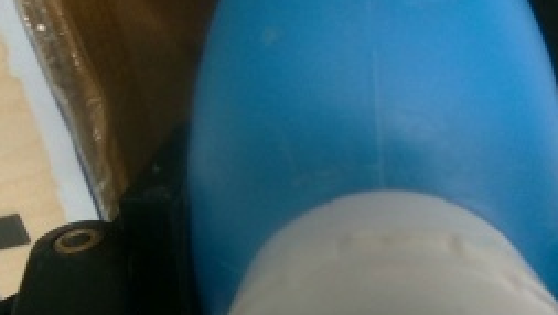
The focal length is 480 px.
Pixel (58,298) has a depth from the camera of 0.064 meters.
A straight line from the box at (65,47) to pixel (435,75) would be 0.064 meters long.
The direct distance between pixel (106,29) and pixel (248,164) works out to 0.051 meters.
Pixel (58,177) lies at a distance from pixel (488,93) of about 0.273 meters.
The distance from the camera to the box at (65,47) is 0.087 meters.
